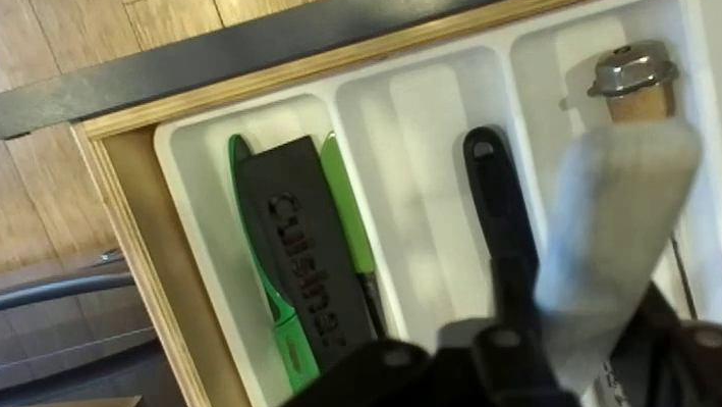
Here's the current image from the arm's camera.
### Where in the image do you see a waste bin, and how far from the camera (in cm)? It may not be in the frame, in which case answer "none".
none

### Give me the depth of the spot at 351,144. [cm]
39.7

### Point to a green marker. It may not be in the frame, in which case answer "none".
none

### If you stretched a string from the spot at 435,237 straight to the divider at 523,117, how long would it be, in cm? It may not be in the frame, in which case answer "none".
8.8

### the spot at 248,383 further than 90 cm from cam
no

